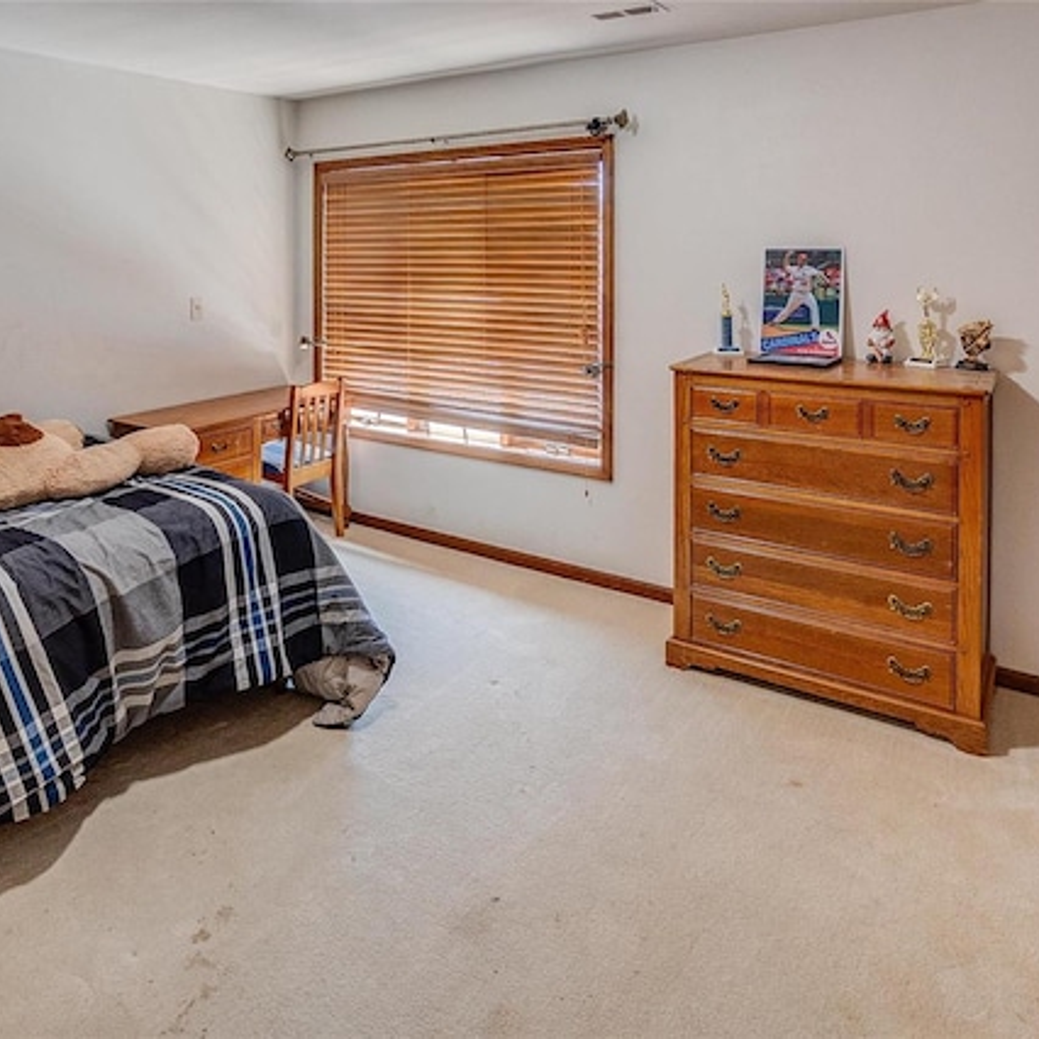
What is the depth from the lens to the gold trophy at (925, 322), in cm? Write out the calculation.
Edges: (933, 288), (924, 365)
Real size parallel to the image plane ≈ 25.7 cm
Size in the image = sqrt((933 - 924)^2 + (365 - 288)^2) = 78 px
Focal length ≈ 940 px
Distance from the camera = focal length * real size / size in the image = 940 * 25.7 / 78 = 309.7 cm
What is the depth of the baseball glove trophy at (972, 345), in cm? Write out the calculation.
Edges: (974, 320), (974, 371)
Real size parallel to the image plane ≈ 16.0 cm
Size in the image = 371 - 320 = 51 px
Distance from the camera = focal length * real size / size in the image = 940 * 16.0 / 51 = 294.9 cm
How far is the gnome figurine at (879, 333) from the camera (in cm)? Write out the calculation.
Edges: (881, 310), (881, 363)
Real size parallel to the image plane ≈ 18.0 cm
Size in the image = 363 - 310 = 53 px
Distance from the camera = focal length * real size / size in the image = 940 * 18.0 / 53 = 319.2 cm
